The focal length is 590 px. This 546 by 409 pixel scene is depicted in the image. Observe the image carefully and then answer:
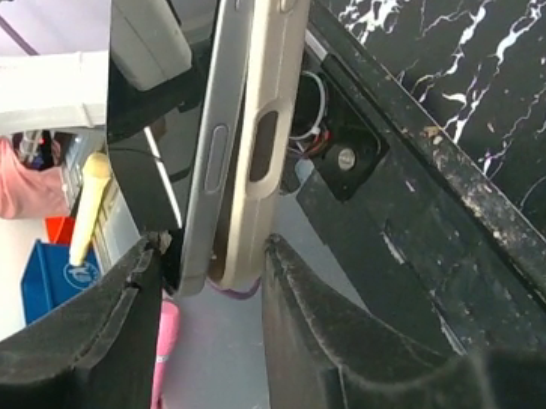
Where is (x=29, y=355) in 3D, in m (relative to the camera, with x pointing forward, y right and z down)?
(0.073, -0.031, 0.019)

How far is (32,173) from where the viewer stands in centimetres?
135.0

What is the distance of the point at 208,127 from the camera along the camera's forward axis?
4.55 inches

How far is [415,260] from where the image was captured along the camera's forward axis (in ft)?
1.542

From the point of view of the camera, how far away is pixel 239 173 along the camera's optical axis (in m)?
0.122

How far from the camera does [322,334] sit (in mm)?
86

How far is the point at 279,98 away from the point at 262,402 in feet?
1.813

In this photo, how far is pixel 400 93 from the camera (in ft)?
1.607

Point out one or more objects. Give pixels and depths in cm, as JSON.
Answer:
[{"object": "case", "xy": [282, 11], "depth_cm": 10.0}]

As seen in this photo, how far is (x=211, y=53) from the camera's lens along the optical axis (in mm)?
108

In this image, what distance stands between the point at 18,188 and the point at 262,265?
1.358 meters

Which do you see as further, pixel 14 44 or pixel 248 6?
pixel 14 44

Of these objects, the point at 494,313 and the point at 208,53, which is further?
the point at 494,313

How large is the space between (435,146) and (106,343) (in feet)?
1.356

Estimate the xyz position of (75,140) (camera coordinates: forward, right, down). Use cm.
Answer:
(107.1, -36.9, -11.9)

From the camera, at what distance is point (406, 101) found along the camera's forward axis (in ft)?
1.592

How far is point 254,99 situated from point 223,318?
23.51 inches

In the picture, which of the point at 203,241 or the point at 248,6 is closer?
the point at 248,6
